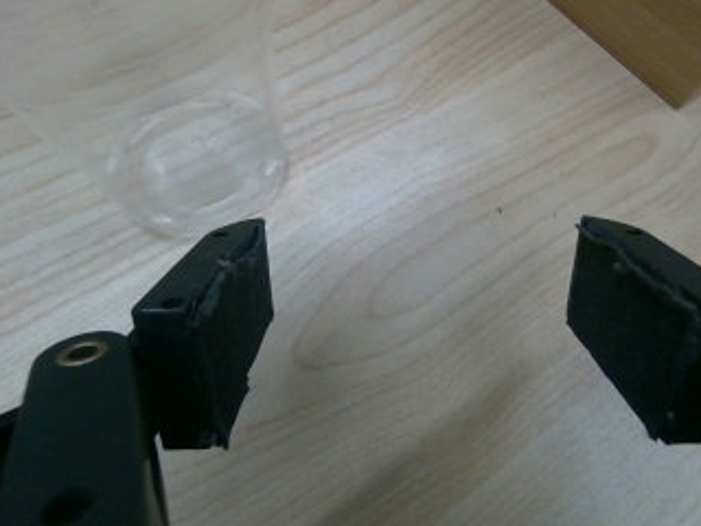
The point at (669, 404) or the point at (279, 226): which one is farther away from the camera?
point at (279, 226)
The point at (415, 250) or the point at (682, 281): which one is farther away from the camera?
point at (415, 250)
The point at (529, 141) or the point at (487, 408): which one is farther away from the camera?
point at (529, 141)
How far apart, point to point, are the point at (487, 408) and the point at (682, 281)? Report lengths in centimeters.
5.6
